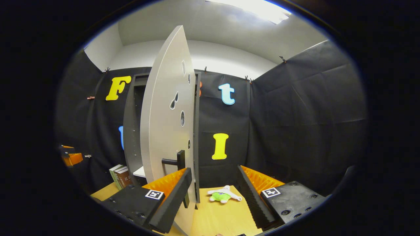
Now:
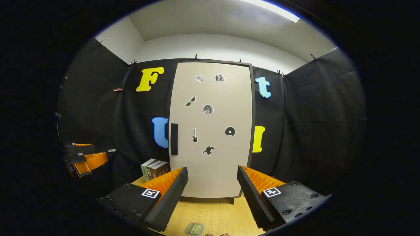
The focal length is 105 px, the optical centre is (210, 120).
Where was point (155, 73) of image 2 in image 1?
[123, 82]
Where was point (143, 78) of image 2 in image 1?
[112, 87]
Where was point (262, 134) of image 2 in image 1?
[225, 141]
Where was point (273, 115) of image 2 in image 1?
[237, 122]
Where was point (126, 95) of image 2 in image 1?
[98, 103]
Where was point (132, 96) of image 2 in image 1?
[102, 104]
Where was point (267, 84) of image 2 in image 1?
[232, 90]
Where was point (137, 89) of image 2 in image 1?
[106, 98]
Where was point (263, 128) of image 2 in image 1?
[226, 135]
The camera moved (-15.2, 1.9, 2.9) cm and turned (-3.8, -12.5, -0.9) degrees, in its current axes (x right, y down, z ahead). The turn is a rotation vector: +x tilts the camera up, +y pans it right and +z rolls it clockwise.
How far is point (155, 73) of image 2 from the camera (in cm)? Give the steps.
In image 1: (123, 82)
Lens distortion: too large to triangulate
Depth ≈ 78.4 cm
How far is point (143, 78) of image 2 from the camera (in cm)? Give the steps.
In image 1: (112, 87)
Lens distortion: too large to triangulate
Depth ≈ 74.7 cm
